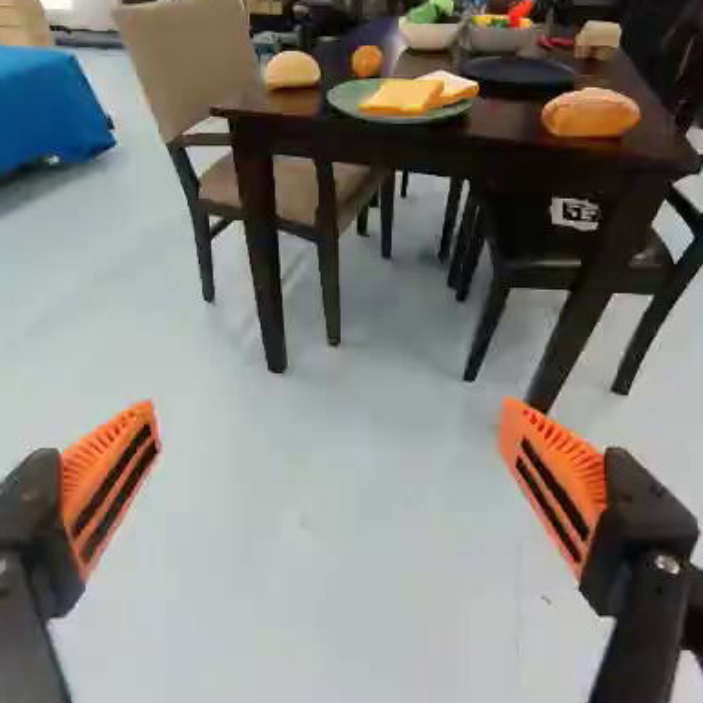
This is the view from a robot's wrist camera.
Q: Give me the direct distance from the round bun to the beige chair. [cm] Just the number.
A: 41.2
Q: How wide does the hand have to open to take the golden-brown bread roll (cm)? Just the number.
A: 7.3
Q: Estimate the distance from the camera to the beige chair. [cm] Just the number.
A: 105.7
